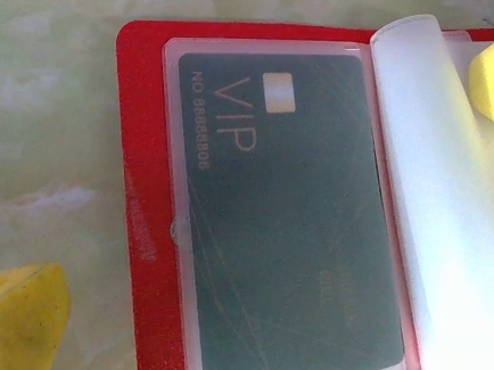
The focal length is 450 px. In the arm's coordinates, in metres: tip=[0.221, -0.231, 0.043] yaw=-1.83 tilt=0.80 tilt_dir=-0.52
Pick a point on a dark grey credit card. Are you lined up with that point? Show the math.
Dark grey credit card: at (297, 292)
Going straight down, the gripper lands at: (269, 256)
Gap right in the picture ≈ 0.007 m
Gap up in the picture ≈ -0.008 m
Picture right, in the arm's axes = (cos(yaw), sin(yaw)) = (cos(-1.83), sin(-1.83)) = (-0.256, -0.967)
Picture up, in the arm's axes = (-sin(yaw), cos(yaw)) = (0.967, -0.256)
Move = gap right · picture right + gap up · picture up = 0.007 · (-0.256, -0.967) + (-0.008) · (0.967, -0.256) = (-0.010, -0.005) m
New position = tip + move = (0.221, -0.231) + (-0.010, -0.005) = (0.211, -0.236) m
Distance to move = √((-0.010)² + (-0.005)²) = 0.011 m
Lined up (within 0.02 m)? 0.011 < 0.02, so yes
